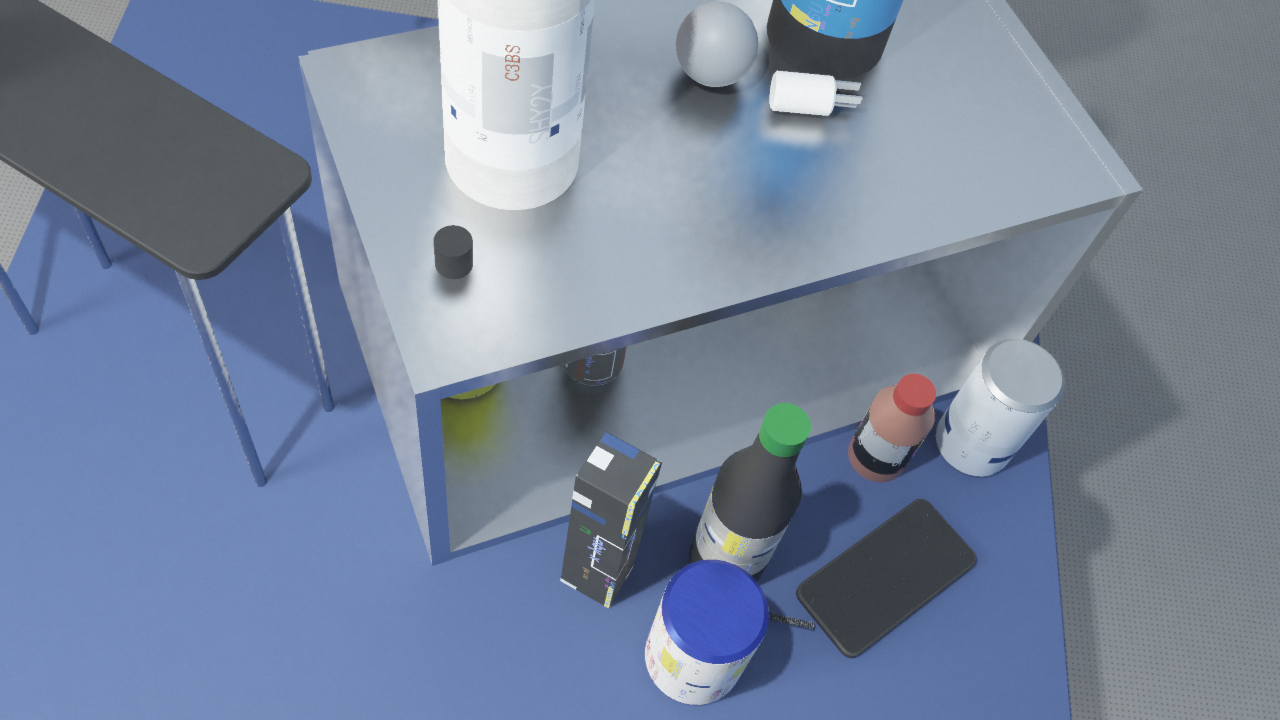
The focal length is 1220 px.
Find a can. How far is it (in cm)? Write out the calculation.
Location: (705, 631)
Opposite edges: (656, 614), (755, 650)
Apparent size = sqrt((755 - 656)^2 + (650 - 614)^2) = 105 px
Physical size: about 7.1 cm
Distance = focal length * physical size / apparent size = 1220 * 7.1 / 105 = 82.5 cm
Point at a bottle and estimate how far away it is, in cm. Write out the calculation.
Location: (893, 428)
Opposite edges: (868, 409), (920, 444)
Apparent size = sqrt((920 - 868)^2 + (444 - 409)^2) = 63 px
Physical size: about 4.9 cm
Distance = focal length * physical size / apparent size = 1220 * 4.9 / 63 = 94.9 cm
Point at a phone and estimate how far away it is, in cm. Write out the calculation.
Location: (885, 577)
Opposite edges: (859, 541), (914, 612)
Apparent size = sqrt((914 - 859)^2 + (612 - 541)^2) = 90 px
Physical size: about 6.9 cm
Distance = focal length * physical size / apparent size = 1220 * 6.9 / 90 = 93.5 cm
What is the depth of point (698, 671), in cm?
83.3
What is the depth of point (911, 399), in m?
0.93
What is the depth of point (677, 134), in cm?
83.1
